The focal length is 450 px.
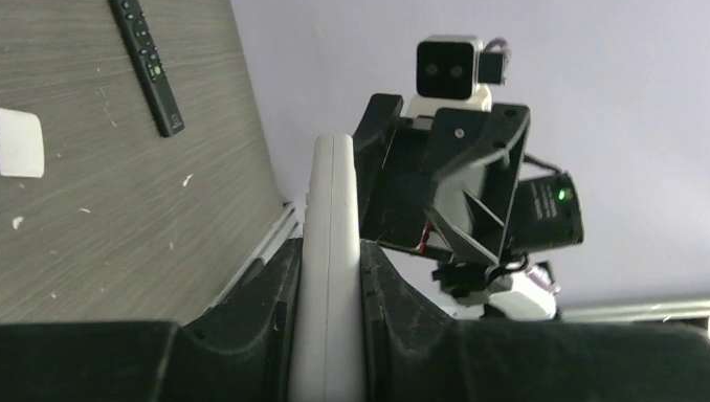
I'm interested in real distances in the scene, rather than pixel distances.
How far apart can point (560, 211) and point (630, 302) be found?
2.222 feet

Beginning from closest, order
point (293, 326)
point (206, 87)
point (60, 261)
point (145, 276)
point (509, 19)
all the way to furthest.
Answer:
point (293, 326) → point (60, 261) → point (145, 276) → point (206, 87) → point (509, 19)

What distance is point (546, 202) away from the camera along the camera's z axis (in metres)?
0.334

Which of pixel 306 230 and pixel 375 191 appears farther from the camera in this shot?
pixel 375 191

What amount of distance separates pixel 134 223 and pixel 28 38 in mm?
183

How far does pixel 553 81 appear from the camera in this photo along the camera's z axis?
2.451ft

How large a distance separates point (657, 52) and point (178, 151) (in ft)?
2.385

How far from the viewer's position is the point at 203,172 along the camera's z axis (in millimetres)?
581

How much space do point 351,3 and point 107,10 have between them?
41.4 centimetres

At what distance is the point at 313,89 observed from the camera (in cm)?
79.7

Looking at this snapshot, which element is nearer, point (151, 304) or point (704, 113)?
point (151, 304)

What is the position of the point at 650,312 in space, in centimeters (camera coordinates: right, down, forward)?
(54.5, 20.5, 85.6)

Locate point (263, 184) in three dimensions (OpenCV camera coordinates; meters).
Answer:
(-0.157, -0.028, 0.768)

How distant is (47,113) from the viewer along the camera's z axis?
349 mm

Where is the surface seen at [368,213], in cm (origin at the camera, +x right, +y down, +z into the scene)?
(0.8, 0.7, 28.7)

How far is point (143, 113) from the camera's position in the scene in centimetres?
47.3

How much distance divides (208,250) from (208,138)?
153 mm

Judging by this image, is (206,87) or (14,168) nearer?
(14,168)

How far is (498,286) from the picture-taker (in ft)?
1.367

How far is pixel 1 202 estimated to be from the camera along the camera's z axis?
0.995ft

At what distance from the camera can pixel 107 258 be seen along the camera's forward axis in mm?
396

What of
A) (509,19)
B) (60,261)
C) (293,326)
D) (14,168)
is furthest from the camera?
(509,19)

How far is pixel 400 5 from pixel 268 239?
443 mm
